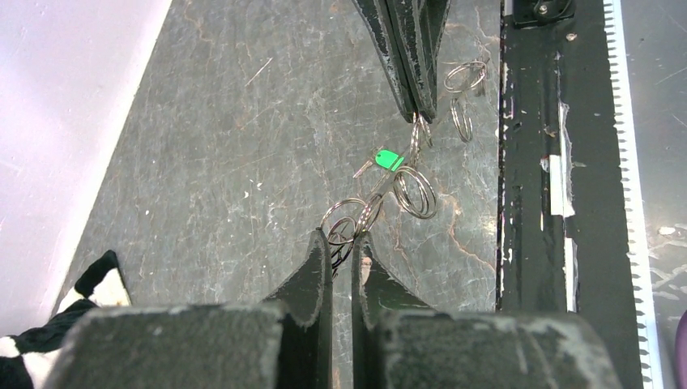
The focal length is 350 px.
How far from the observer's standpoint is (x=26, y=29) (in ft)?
1.924

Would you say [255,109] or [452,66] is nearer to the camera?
[452,66]

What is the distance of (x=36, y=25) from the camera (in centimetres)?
59.7

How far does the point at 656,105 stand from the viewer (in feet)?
1.200

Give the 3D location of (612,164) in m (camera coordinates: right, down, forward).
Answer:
(0.274, -0.032, 0.361)

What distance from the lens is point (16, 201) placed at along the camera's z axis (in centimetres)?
57.6

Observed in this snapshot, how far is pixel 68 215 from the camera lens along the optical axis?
2.107ft

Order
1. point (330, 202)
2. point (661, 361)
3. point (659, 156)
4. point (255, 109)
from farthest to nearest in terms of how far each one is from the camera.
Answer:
1. point (255, 109)
2. point (330, 202)
3. point (659, 156)
4. point (661, 361)

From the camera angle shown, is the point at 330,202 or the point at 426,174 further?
the point at 330,202

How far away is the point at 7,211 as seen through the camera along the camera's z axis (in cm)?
56.6

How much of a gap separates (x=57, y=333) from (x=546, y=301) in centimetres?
58.5

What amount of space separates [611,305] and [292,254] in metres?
0.349

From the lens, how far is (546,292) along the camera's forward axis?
345 millimetres

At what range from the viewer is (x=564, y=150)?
15.09 inches

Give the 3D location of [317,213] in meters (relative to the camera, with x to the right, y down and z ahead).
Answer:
(-0.042, 0.024, 0.471)

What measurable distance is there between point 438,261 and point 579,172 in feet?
0.581

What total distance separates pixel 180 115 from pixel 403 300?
67.8 cm

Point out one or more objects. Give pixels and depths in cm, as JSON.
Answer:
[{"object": "green key", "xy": [390, 159], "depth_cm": 45.6}]
